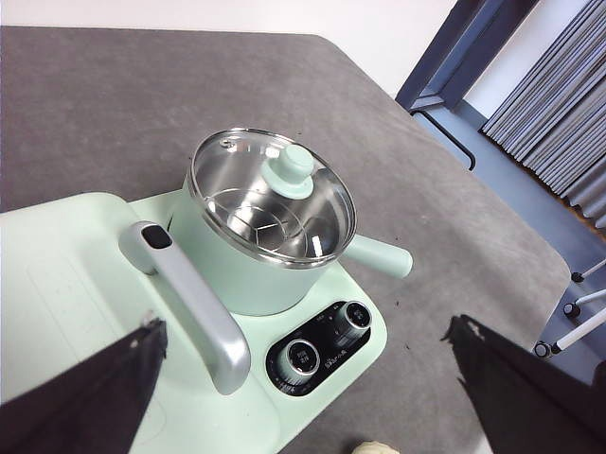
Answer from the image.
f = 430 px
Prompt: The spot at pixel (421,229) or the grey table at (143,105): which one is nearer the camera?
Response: the grey table at (143,105)

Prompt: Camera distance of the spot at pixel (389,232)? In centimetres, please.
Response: 67.0 centimetres

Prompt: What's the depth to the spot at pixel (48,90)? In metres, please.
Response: 0.541 metres

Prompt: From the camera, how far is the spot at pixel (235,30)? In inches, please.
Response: 34.7 inches

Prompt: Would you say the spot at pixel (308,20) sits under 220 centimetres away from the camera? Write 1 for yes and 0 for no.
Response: 1

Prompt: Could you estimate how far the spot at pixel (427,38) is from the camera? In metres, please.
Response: 1.433 metres

